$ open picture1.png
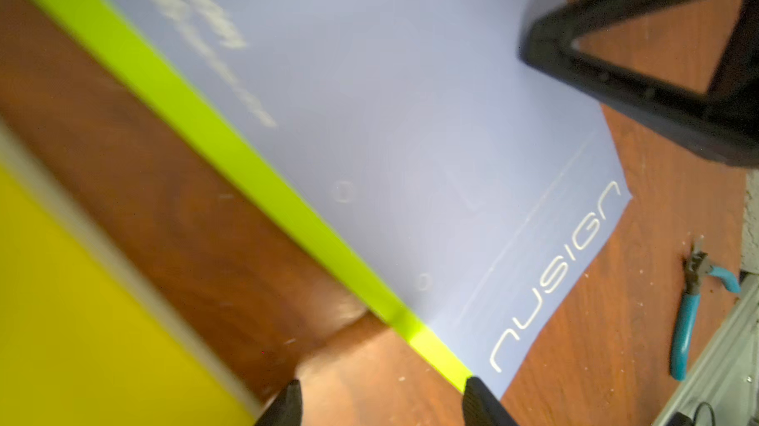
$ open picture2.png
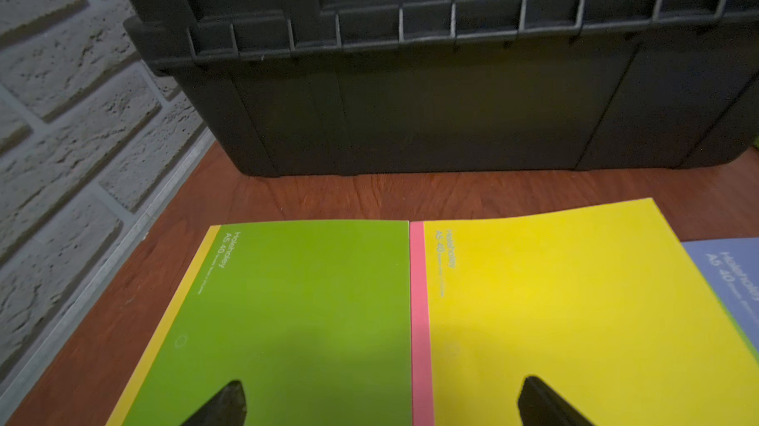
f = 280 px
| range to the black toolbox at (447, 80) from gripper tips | 15 cm. |
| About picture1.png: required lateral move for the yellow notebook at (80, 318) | Left. |
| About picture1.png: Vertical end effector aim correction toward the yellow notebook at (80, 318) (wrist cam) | Up. |
